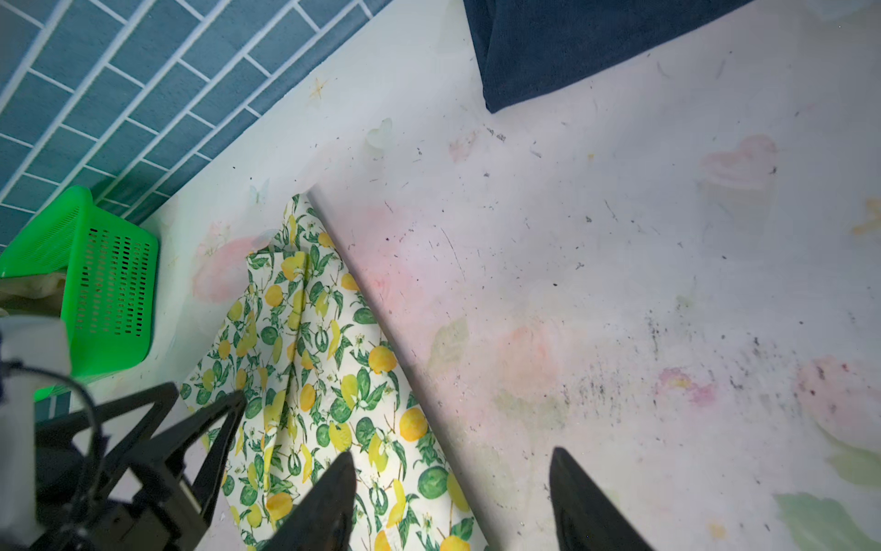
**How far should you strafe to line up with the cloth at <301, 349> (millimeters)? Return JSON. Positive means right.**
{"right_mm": -145}

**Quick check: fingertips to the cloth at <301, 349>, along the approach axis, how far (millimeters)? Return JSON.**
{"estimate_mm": 187}

